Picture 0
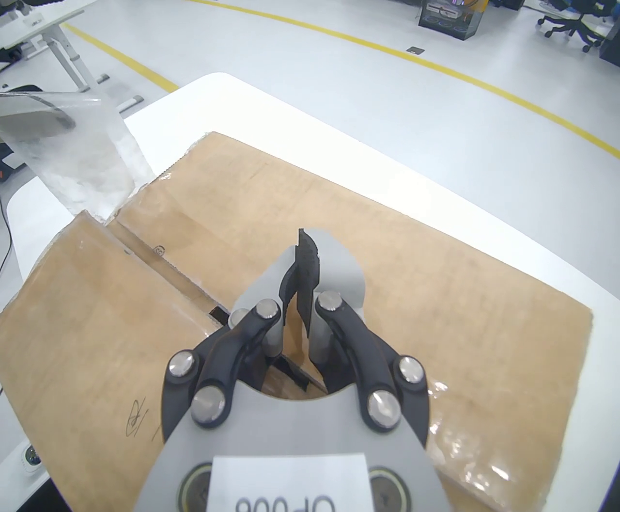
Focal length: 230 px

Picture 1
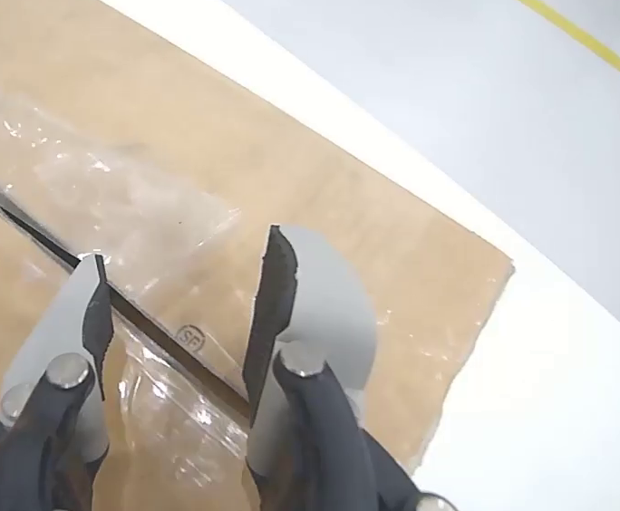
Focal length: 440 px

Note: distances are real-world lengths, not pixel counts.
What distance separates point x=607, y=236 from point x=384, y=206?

Around 5 ft.

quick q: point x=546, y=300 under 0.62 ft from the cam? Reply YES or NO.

NO.

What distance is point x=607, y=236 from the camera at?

Around 5 ft.

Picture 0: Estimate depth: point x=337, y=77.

Around 5 ft.

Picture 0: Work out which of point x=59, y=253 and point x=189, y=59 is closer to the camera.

Point x=59, y=253.

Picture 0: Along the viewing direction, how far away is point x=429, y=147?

Around 4 ft.

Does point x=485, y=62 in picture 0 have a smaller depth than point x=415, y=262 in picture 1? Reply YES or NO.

NO.

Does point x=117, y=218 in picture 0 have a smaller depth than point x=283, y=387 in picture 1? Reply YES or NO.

NO.

